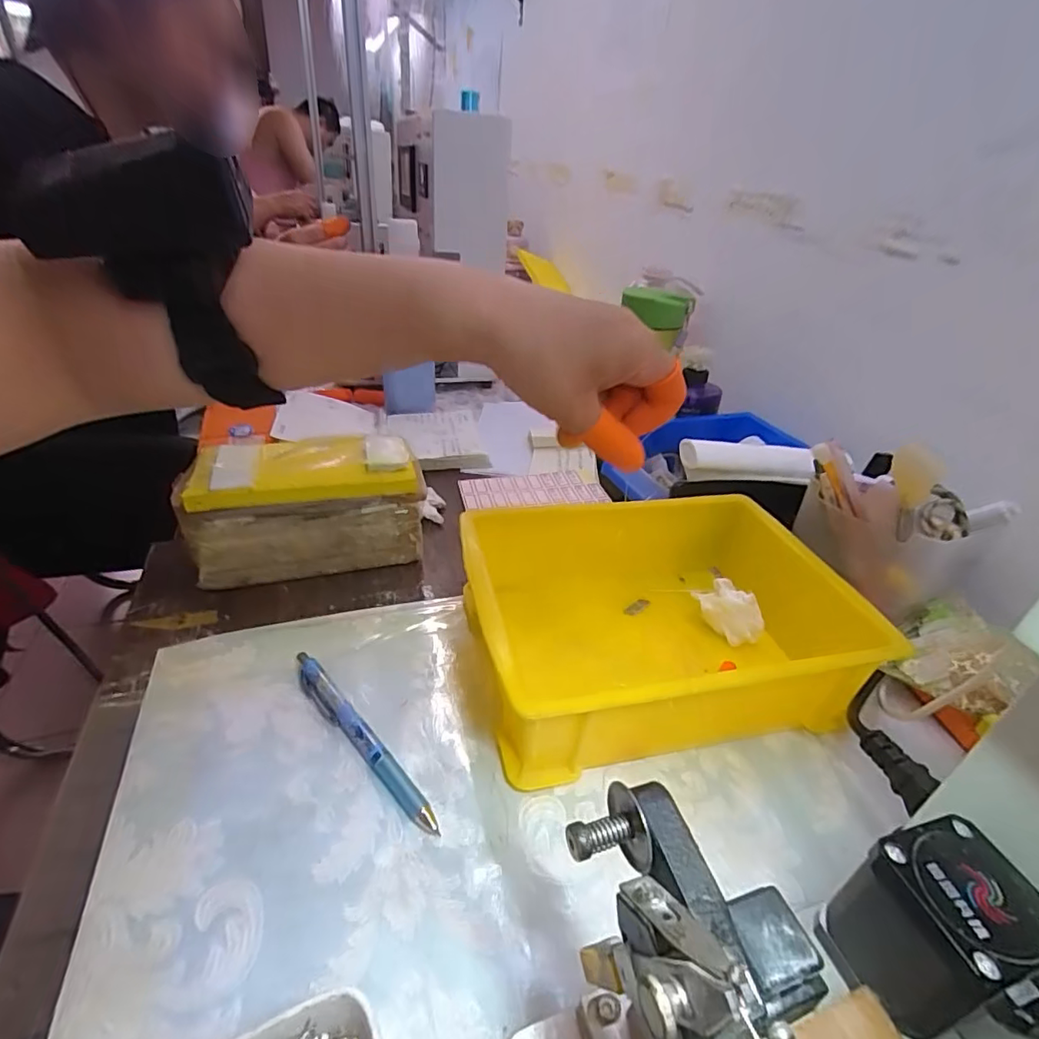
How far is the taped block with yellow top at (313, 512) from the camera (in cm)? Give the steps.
Edge pixels: (177, 520), (425, 484)
Actual size across the line of sight: about 19.8 cm
Apparent size = sqrt((425 - 177)^2 + (520 - 484)^2) = 251 px
Focal length: about 540 px
Depth = focal length * actual size / apparent size = 540 * 19.8 / 251 = 42.6 cm
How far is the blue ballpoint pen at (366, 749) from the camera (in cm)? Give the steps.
Edge pixels: (296, 656), (440, 836)
Actual size across the line of sight: about 13.1 cm
Apparent size = sqrt((440 - 296)^2 + (836 - 656)^2) = 231 px
Depth = focal length * actual size / apparent size = 540 * 13.1 / 231 = 30.6 cm
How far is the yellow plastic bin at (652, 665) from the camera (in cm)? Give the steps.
Edge pixels: (480, 642), (909, 642)
Actual size across the line of sight: about 28.7 cm
Apparent size = 909 - 480 = 429 px
Depth = focal length * actual size / apparent size = 540 * 28.7 / 429 = 36.1 cm
